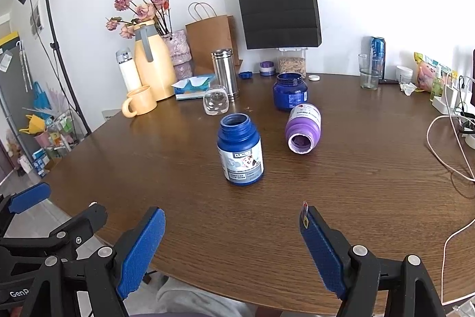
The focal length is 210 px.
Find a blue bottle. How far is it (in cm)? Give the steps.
Position in the image: (241, 155)
Edges: (232, 113), (249, 184)
Apparent span = √((249 − 232)² + (184 − 113)²) = 73 px
Physical span ≈ 10.8 cm
Depth = focal length × physical span / apparent span = 210 × 10.8 / 73 = 31.1 cm
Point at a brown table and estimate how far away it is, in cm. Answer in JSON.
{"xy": [372, 176], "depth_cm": 28.6}
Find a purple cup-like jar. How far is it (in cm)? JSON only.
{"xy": [302, 128], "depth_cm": 32.4}
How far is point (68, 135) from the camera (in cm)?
150.4
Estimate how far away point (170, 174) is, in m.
0.379
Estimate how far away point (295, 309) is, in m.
0.164
